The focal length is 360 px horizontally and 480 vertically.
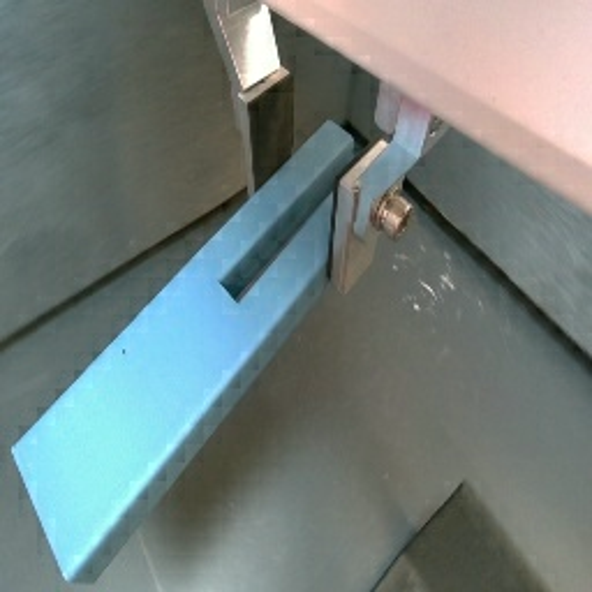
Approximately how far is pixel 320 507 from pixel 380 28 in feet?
0.555

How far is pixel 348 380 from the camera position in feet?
0.718

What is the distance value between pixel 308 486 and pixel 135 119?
0.671 feet

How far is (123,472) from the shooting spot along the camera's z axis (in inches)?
4.10

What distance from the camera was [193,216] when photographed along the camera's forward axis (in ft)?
0.862

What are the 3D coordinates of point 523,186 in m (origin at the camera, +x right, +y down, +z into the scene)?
(0.157, -0.055, 0.239)

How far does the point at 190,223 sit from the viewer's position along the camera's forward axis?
0.264 m

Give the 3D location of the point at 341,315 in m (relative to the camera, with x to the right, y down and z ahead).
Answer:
(0.034, 0.010, 0.239)

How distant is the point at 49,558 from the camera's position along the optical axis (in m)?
0.176

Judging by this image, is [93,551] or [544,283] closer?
[93,551]

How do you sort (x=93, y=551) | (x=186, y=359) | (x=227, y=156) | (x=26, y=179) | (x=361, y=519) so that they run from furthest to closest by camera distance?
1. (x=227, y=156)
2. (x=26, y=179)
3. (x=361, y=519)
4. (x=186, y=359)
5. (x=93, y=551)

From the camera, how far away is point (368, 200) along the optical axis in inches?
4.43

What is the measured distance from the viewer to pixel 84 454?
106 millimetres

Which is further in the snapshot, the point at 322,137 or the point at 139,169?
the point at 139,169

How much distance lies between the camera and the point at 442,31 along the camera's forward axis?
0.209 feet

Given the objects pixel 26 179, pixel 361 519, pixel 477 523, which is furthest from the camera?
pixel 26 179

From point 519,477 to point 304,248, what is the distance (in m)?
0.160

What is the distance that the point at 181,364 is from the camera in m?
0.117

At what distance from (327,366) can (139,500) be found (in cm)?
13.7

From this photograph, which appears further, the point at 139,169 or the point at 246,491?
the point at 139,169

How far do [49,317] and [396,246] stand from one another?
0.792 ft

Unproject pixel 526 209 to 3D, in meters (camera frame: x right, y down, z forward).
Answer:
(0.157, -0.043, 0.238)

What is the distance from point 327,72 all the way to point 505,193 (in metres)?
0.155
